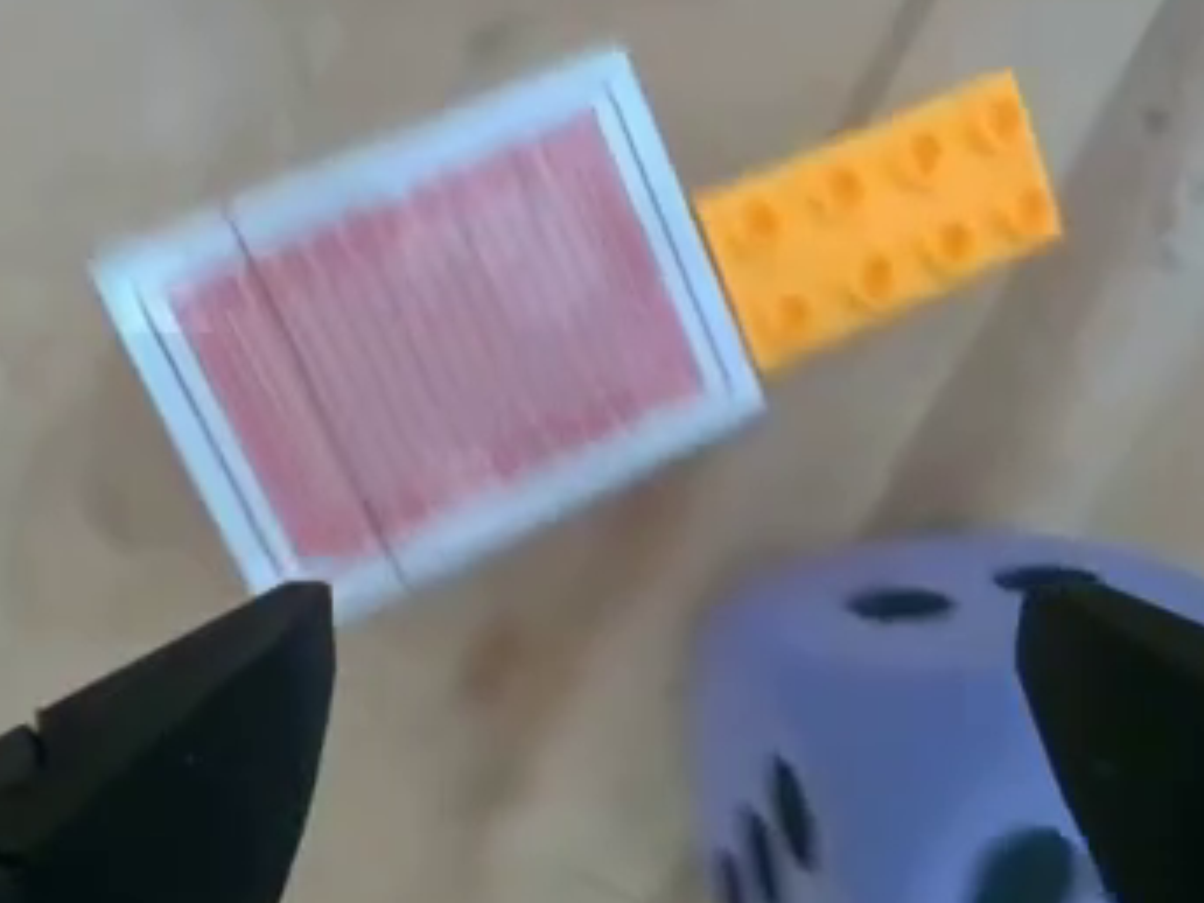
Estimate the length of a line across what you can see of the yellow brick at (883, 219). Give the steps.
Actual span ≈ 3.2 cm
Edges: (848, 135), (919, 302)
Apparent span = √((919 - 848)² + (302 - 135)²) = 181 px
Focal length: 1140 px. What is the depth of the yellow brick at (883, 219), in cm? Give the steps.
Depth = focal length × actual span / apparent span = 1140 × 3.2 / 181 = 20.2 cm
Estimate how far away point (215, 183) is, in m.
0.189
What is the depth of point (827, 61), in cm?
21.1
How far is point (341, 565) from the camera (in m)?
0.183
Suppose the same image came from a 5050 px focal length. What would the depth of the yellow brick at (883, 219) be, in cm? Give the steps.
Depth = focal length × actual span / apparent span = 5050 × 3.2 / 181 = 89.3 cm
